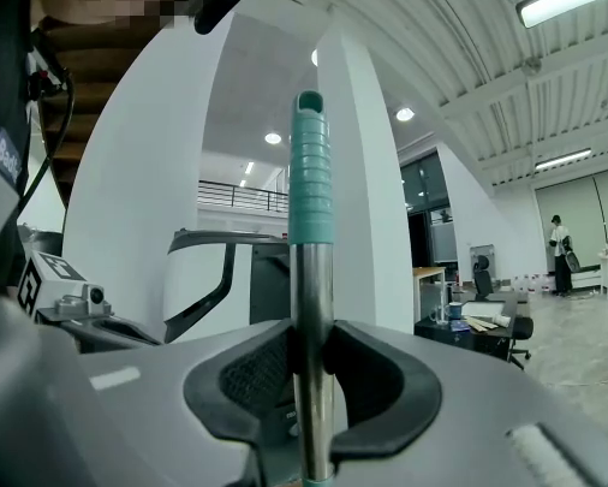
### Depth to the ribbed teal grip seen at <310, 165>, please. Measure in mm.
The camera is 94 mm from the ribbed teal grip seen at <310, 165>.

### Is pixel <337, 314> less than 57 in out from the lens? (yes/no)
Yes

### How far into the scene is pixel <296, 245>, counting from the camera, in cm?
Roughly 9.6 cm.

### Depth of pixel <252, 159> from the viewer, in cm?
Somewhere near 677.2 cm.

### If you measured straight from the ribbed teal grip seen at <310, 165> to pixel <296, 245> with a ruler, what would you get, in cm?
Roughly 4.5 cm in a straight line.

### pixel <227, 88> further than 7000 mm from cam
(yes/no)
No

